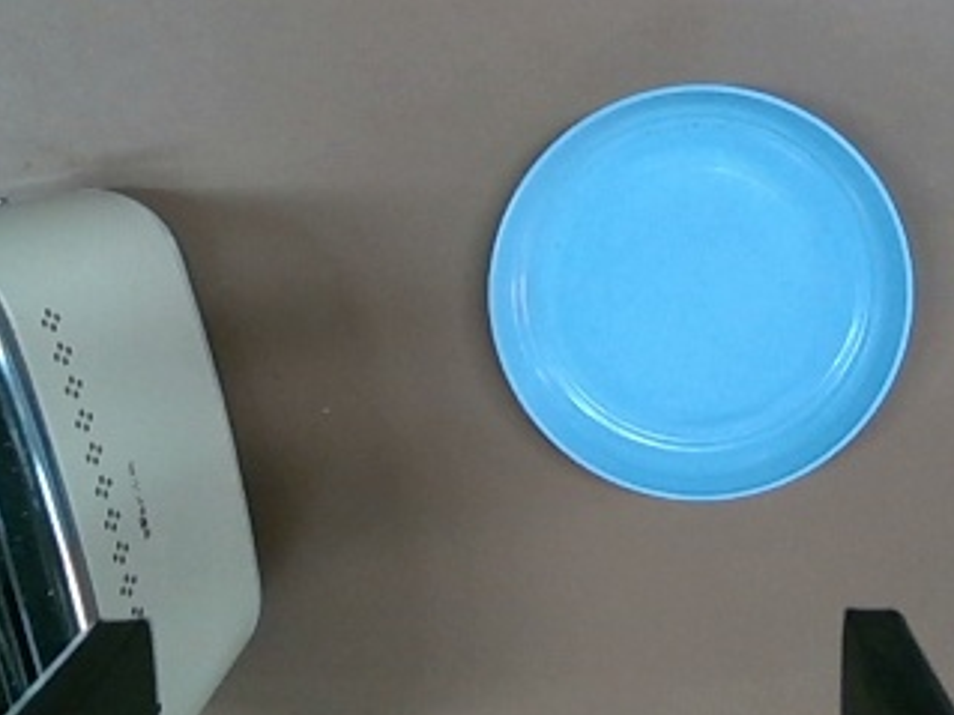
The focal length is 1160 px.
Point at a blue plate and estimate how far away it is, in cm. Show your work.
Pixel: (701, 255)
Opposite edges: (491, 291), (910, 291)
Size in the image = 910 - 491 = 419 px
Physical size ≈ 19.7 cm
Distance from the camera = focal length × physical size / size in the image = 1160 × 19.7 / 419 = 54.5 cm
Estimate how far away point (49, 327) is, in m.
0.425
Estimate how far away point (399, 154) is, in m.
0.565
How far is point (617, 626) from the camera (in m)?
0.587
